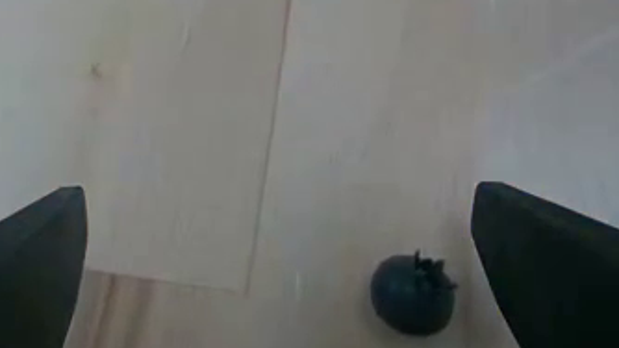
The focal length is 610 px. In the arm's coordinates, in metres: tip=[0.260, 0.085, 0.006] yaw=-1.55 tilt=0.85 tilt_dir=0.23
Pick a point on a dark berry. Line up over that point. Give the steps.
Dark berry: at (412, 291)
Going straight down, the gripper lands at: (298, 238)
Error right in the image: about 0.022 m
Error up in the image: about -0.013 m
Image right, in the arm's axes = (cos(yaw), sin(yaw)) = (cos(-1.55), sin(-1.55)) = (0.021, -1.000)
Image up, in the arm's axes = (-sin(yaw), cos(yaw)) = (1.000, 0.021)
Move = error right * image right + error up * image up = 0.022 * (0.021, -1.000) + (-0.013) * (1.000, 0.021) = (-0.013, -0.022) m
Goal = tip + move = (0.260, 0.085) + (-0.013, -0.022) = (0.247, 0.063) m
Length of the move = sqrt((-0.013)^2 + (-0.022)^2) = 0.026 m
Lined up before moving (within 0.02 m)? 0.026 >= 0.02, so no
